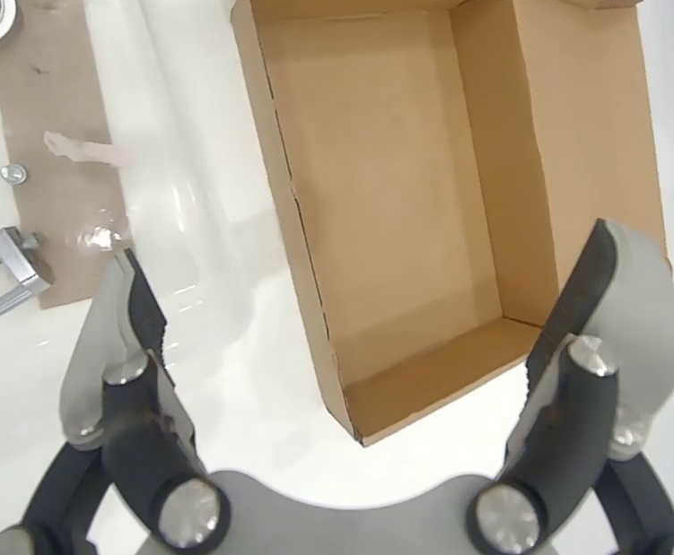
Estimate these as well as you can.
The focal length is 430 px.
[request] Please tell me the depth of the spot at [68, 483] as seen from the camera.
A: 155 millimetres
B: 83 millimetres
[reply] B
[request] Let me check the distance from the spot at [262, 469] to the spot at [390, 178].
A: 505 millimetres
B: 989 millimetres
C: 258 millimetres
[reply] C
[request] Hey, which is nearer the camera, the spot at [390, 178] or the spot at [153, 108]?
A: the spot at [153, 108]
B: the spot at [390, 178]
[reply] A
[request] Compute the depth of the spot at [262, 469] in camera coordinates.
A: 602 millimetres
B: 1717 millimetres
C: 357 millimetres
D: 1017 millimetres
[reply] C
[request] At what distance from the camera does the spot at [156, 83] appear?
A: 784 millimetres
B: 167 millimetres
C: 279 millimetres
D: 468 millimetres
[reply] C
